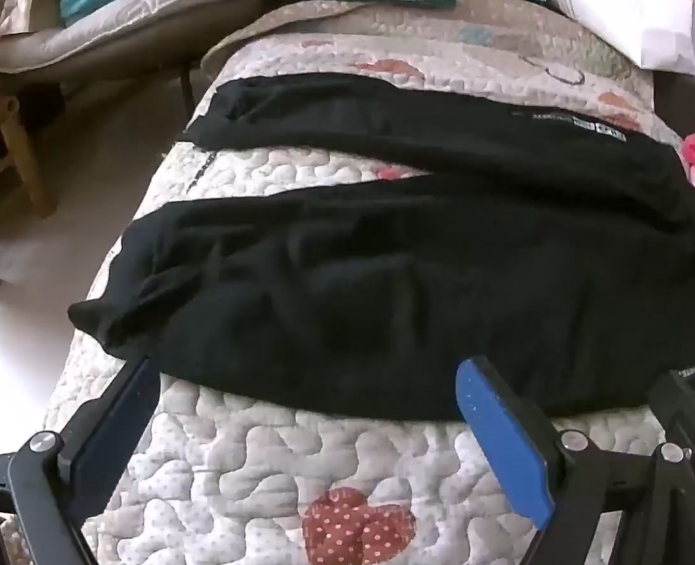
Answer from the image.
[request] Estimate depth: pixel column 197, row 254. (in centimeters) Just the number.
[reply] 20.5
[request] is pixel column 461, row 306 closer than 10 centimeters to the camera
True or false?
[reply] false
[request] Range to pixel column 291, row 457? (in centimeters) Just the number.
[reply] 15.5
[request] Tell me by how much pixel column 93, row 253 is farther from the camera than pixel column 549, row 295. (in centimeters) Just the number.
[reply] 43.6
